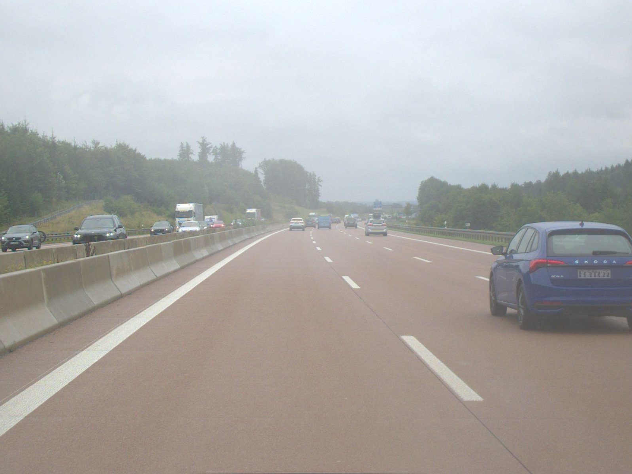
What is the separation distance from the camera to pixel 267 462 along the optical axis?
8.37m

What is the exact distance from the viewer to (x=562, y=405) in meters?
11.1

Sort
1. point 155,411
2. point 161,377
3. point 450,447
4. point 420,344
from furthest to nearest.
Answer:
point 420,344
point 161,377
point 155,411
point 450,447

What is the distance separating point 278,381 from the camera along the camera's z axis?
488 inches

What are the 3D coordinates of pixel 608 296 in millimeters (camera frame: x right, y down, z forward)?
(3468, 698, 16074)

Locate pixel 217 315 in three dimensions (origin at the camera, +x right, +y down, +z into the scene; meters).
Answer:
(-1.47, 1.17, 20.27)

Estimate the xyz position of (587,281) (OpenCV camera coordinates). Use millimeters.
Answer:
(3238, 523, 16177)

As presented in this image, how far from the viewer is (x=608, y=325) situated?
19180 mm

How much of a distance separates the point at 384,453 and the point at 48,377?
4925 mm

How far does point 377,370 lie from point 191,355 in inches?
88.6

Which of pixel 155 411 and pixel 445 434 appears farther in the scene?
pixel 155 411

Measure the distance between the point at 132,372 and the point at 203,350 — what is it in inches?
88.3

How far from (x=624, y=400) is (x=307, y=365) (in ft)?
11.8

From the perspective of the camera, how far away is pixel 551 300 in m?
16.9

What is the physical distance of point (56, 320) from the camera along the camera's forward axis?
56.7ft

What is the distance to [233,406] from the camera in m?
10.7

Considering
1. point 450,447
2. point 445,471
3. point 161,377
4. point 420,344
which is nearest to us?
point 445,471

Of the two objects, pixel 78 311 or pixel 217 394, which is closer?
pixel 217 394

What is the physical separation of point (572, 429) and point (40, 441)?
3.77m

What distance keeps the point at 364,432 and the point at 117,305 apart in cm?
1352

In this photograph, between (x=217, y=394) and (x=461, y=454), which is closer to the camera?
(x=461, y=454)

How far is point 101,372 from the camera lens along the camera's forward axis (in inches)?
511

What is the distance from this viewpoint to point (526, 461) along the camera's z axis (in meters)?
8.40
